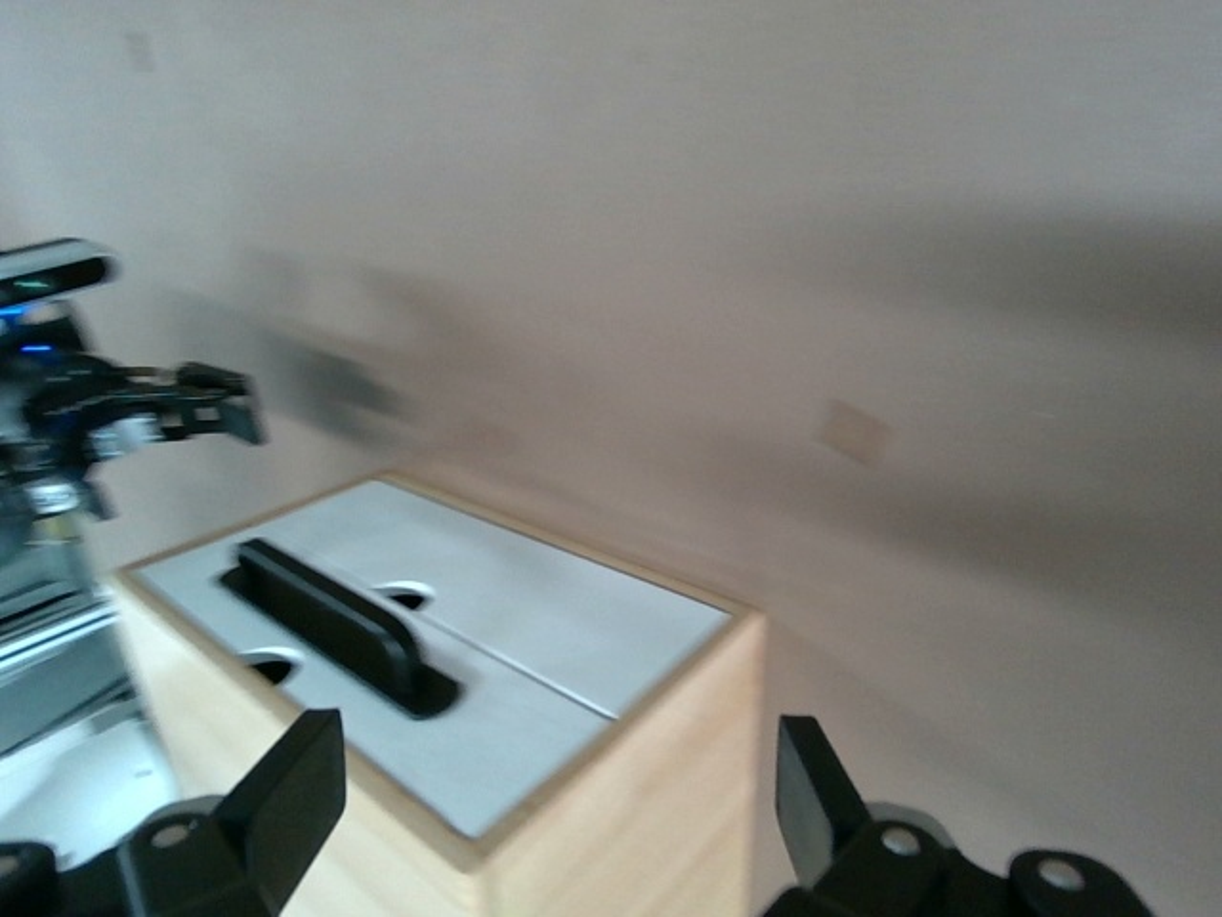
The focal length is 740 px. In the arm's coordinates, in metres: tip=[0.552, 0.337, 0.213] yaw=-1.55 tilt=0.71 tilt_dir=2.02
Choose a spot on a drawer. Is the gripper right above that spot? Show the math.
Drawer: at (380, 744)
Spot straight below the gripper: (894, 445)
Offset right in the picture ≈ -0.140 m
Offset up in the picture ≈ -0.112 m
Picture right, in the arm's axes = (cos(yaw), sin(yaw)) = (cos(-1.55), sin(-1.55)) = (0.021, -1.000)
Picture up, in the arm's axes = (-sin(yaw), cos(yaw)) = (1.000, 0.021)
Move = offset right × picture right + offset up × picture up = -0.140 × (0.021, -1.000) + (-0.112) × (1.000, 0.021) = (-0.115, 0.138) m
Target = tip + move = (0.552, 0.337) + (-0.115, 0.138) = (0.437, 0.475) m
Length of the move = √((-0.115)² + 0.138²) = 0.180 m
Lined up (within 0.02 m)? 0.180 ≥ 0.02, so no
